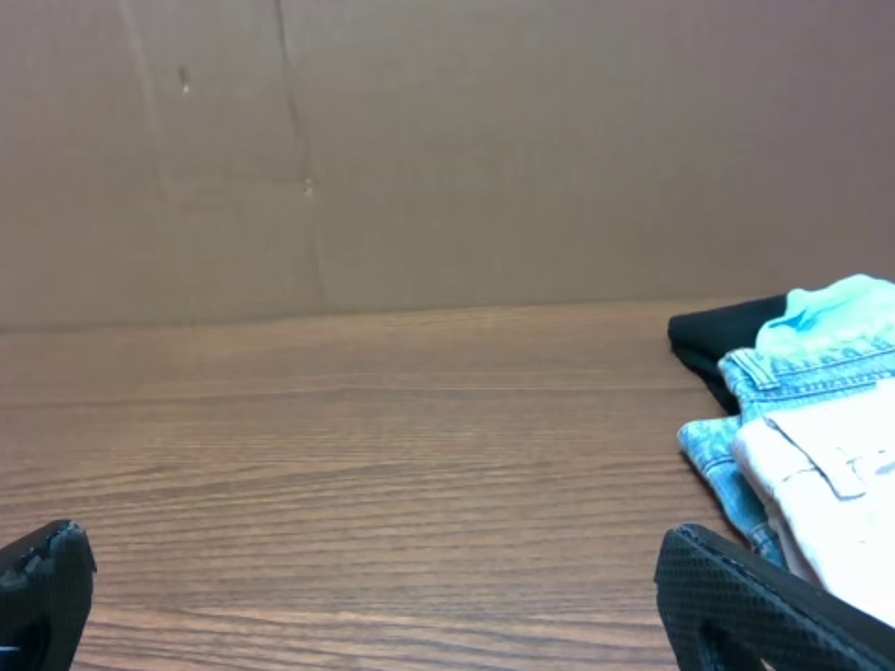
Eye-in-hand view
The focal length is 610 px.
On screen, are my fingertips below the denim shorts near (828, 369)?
yes
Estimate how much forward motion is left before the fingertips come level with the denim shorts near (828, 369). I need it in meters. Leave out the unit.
0.252
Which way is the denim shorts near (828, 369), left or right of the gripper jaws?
right
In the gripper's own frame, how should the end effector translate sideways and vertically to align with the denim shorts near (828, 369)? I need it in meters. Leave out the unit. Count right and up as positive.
[0.275, -0.100]
